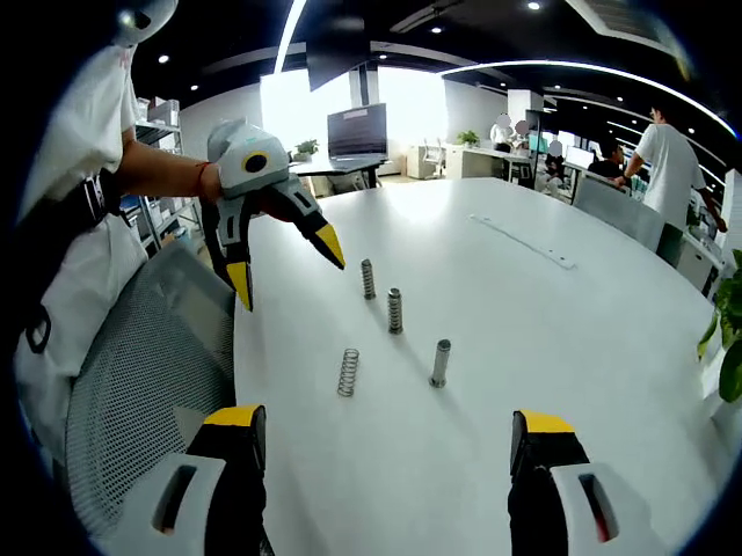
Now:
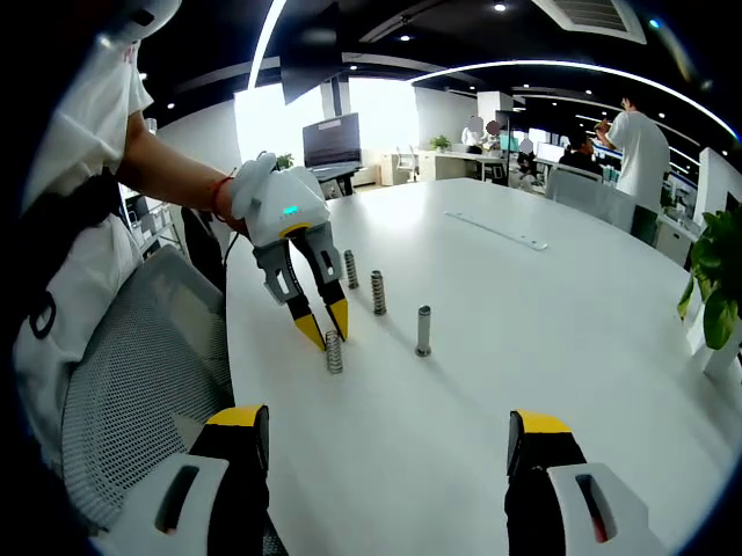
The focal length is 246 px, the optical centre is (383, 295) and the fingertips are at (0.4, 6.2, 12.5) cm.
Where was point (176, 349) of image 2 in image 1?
[181, 351]
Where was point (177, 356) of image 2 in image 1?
[182, 358]
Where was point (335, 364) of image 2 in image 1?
[347, 387]
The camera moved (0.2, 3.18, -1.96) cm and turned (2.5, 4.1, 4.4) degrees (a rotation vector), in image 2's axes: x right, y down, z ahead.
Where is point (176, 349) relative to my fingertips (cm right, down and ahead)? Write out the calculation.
Same point in image 1: (181, 351)
Lens distortion: too large to triangulate
Estimated depth ≈ 21.4 cm
Right of the camera ≈ -25.0 cm
Down from the camera ≈ 6.6 cm
From the fingertips = (right, down, depth) - fingertips = (-25.0, 6.6, 21.4) - (0.4, 6.2, 12.5) = (-25.4, 0.4, 8.9) cm
Between the fingers? no
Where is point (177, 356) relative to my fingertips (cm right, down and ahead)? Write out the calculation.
Same point in image 1: (182, 358)
Lens distortion: too large to triangulate
Estimated depth ≈ 20.9 cm
Right of the camera ≈ -24.3 cm
Down from the camera ≈ 7.3 cm
From the fingertips = (right, down, depth) - fingertips = (-24.3, 7.3, 20.9) - (0.4, 6.2, 12.5) = (-24.7, 1.1, 8.4) cm
Between the fingers? no
